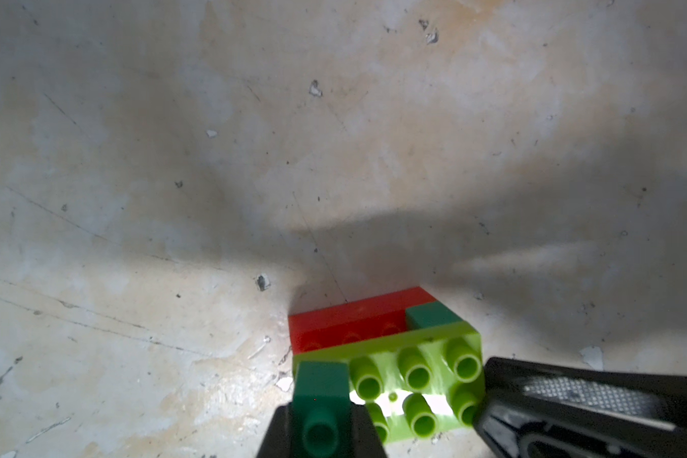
Reading the picture as a north-up map, is the small dark green brick at (318, 436) further south than the red brick at (356, 317)?
Yes.
If this scene were split into depth-ordered layers for compositing, would the layer for the red brick at (356, 317) sit above the layer for the small dark green brick at (318, 436)?
No.
